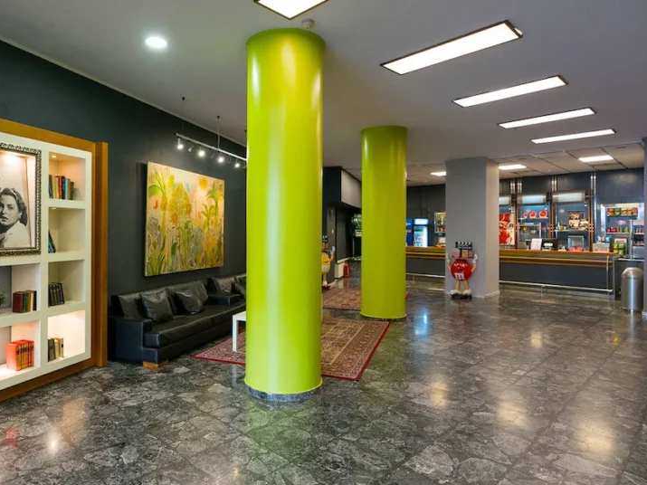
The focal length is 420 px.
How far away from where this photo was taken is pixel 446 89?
569cm

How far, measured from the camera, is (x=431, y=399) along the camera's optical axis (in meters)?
4.12

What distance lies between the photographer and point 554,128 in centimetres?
798

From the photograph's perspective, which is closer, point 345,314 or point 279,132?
point 279,132

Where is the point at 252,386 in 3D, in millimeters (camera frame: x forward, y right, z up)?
(3988, -696, -1395)

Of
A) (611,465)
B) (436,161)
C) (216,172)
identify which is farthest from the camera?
(436,161)

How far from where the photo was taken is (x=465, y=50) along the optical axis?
4496mm

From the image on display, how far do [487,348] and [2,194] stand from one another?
6.04 m

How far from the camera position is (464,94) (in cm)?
594

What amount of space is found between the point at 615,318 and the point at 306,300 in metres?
7.11

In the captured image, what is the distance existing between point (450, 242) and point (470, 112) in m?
4.82

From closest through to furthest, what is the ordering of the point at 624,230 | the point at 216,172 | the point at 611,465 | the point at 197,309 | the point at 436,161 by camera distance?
the point at 611,465
the point at 197,309
the point at 216,172
the point at 436,161
the point at 624,230

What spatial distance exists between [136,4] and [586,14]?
3851mm

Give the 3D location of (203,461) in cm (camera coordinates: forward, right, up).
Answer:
(278, -83, -150)

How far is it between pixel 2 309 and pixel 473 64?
18.5 feet

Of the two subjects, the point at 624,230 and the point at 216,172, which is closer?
the point at 216,172

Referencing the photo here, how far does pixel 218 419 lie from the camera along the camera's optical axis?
11.3ft

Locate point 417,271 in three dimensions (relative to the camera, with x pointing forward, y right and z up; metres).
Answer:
(14.53, 3.07, -0.96)

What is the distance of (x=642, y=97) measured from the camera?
6.22m

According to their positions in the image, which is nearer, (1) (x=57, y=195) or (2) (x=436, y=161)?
(1) (x=57, y=195)

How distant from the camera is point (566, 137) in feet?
28.7

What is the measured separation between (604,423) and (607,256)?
8.79 metres

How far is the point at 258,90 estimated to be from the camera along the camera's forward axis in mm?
3888
